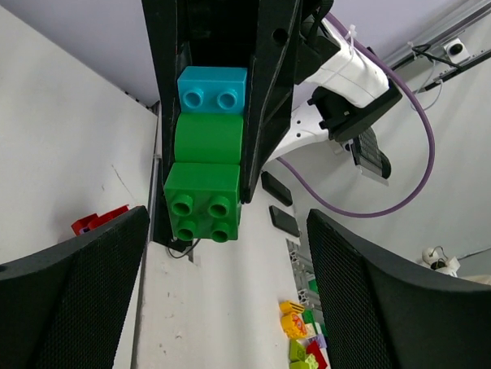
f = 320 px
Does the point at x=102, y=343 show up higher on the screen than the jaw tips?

No.

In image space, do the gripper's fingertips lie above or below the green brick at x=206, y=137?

In the image, the gripper's fingertips are below the green brick at x=206, y=137.

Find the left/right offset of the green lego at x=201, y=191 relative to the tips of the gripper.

Close to 0.010 m left.

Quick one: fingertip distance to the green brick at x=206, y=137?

About 0.037 m.

